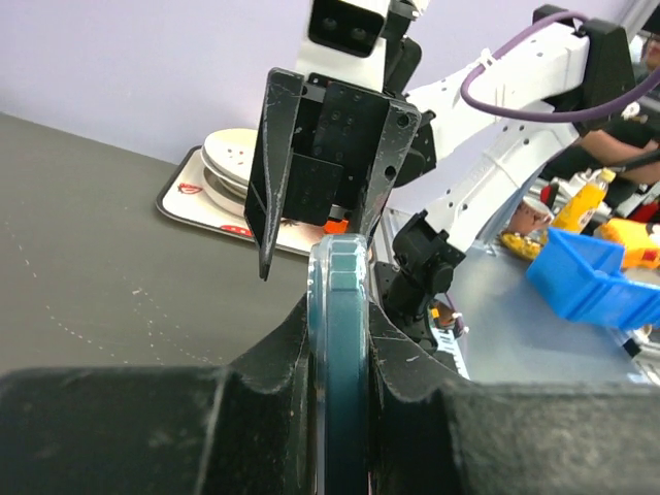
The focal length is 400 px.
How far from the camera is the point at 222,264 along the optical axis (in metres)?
0.563

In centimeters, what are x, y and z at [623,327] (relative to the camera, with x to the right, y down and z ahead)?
(57.4, 15.8, 79.3)

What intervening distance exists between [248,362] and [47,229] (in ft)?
1.787

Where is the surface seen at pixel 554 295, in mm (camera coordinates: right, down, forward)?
(423, 91, 773)

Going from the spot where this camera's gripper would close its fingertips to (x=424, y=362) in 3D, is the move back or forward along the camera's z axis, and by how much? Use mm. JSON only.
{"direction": "back", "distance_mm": 67}

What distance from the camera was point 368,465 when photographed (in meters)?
0.079

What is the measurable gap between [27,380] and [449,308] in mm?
657

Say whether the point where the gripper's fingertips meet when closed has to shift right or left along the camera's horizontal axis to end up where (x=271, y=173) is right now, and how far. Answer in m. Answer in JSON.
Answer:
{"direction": "left", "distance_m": 0.038}

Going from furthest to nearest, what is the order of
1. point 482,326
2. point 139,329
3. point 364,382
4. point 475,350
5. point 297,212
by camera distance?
point 482,326 > point 475,350 > point 139,329 > point 297,212 > point 364,382

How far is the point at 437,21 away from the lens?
26.96 inches

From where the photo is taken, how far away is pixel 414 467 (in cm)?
4.9

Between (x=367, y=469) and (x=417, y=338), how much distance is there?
0.496m

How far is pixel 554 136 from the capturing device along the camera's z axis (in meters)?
0.457

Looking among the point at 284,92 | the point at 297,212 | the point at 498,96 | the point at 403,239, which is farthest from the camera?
the point at 403,239

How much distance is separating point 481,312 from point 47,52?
33.94 inches

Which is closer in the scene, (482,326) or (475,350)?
(475,350)

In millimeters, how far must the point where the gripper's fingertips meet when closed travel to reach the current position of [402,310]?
448

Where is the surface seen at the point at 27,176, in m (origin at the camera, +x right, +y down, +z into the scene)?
(-0.438, -0.101, 0.566)

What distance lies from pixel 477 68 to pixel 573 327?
22.42 inches

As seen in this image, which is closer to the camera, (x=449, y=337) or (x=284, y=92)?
(x=284, y=92)

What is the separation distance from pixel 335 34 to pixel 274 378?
227 mm

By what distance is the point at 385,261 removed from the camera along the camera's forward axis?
71.4 centimetres

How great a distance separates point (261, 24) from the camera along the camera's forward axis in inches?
26.27

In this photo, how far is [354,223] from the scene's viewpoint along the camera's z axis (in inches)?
10.18

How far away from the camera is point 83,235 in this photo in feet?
1.689

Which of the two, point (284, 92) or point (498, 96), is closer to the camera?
point (284, 92)

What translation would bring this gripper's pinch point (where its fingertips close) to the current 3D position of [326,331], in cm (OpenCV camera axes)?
(-0.3, -0.2, -6.6)
